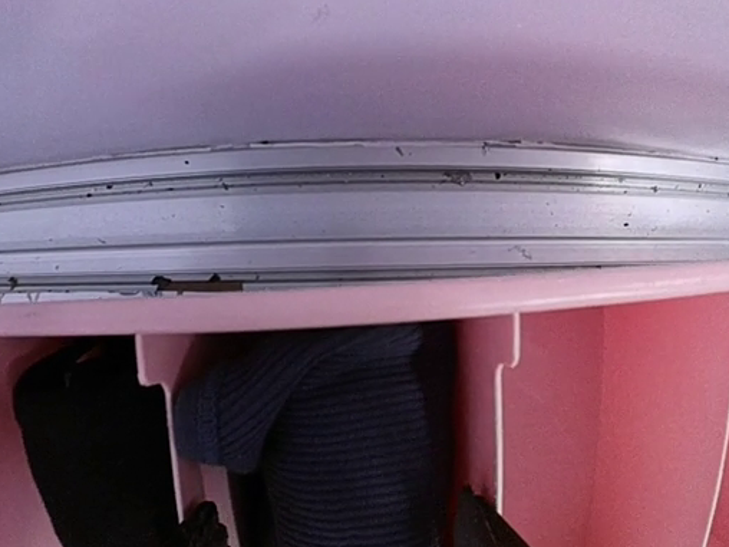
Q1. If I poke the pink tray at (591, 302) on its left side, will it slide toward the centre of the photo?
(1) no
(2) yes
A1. 1

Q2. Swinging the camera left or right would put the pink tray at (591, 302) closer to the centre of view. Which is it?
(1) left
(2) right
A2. 2

